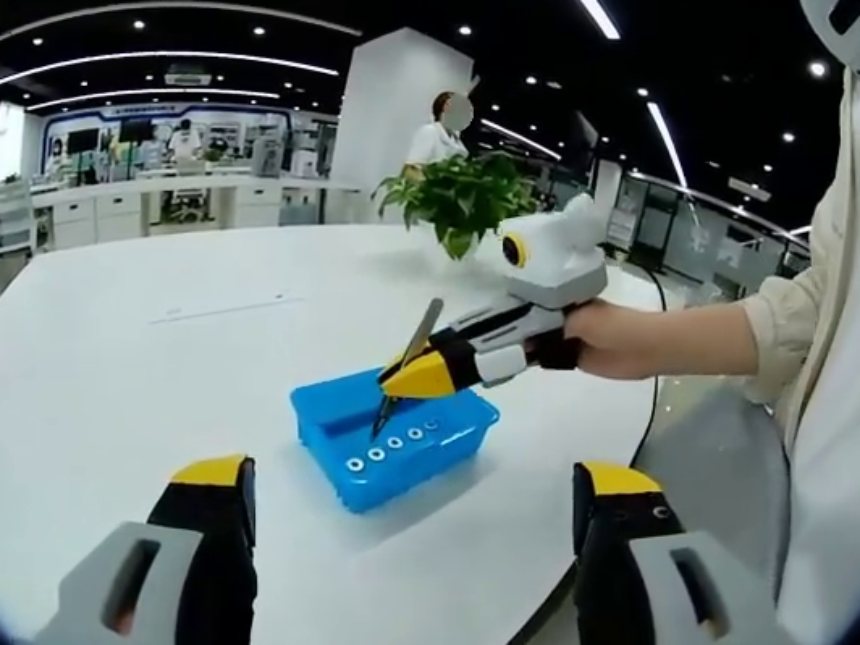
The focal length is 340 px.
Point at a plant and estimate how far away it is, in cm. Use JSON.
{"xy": [466, 198], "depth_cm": 71.9}
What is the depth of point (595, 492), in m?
0.078
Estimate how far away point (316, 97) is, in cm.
472.1
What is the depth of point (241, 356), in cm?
39.9
